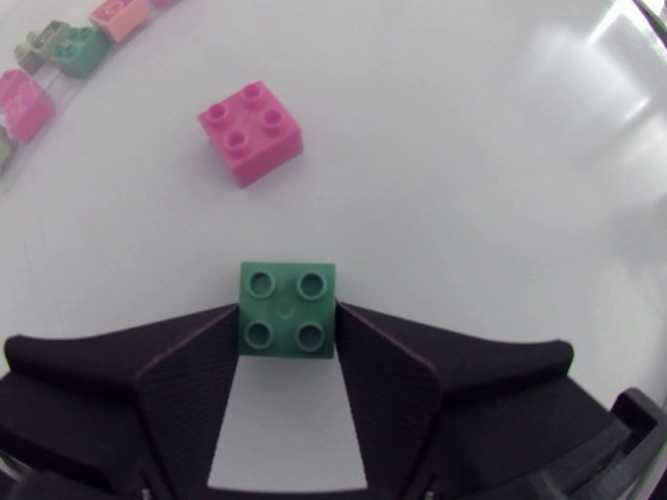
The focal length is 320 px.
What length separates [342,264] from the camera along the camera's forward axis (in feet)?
0.400

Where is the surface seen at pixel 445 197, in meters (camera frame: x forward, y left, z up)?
(0.129, -0.049, 0.022)

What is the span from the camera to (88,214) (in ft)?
0.392

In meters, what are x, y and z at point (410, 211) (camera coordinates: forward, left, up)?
(0.127, -0.032, 0.015)

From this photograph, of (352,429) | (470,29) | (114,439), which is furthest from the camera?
(470,29)

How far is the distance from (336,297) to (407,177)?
59mm

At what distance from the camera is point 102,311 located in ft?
0.367

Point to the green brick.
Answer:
[289, 295]

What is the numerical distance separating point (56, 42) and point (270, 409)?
0.256 meters

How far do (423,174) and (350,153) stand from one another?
0.108ft

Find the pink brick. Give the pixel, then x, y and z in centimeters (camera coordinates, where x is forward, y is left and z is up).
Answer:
(253,131), at (11.1, 3.0, 4.5)

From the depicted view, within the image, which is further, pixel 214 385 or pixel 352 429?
pixel 352 429

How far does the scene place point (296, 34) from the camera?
0.144 meters

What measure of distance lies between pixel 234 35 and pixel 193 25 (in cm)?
3.3

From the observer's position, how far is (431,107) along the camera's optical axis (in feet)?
0.453

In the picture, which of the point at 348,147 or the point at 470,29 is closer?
the point at 348,147

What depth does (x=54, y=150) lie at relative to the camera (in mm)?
124

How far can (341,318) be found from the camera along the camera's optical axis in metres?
0.097

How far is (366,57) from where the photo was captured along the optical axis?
0.142m
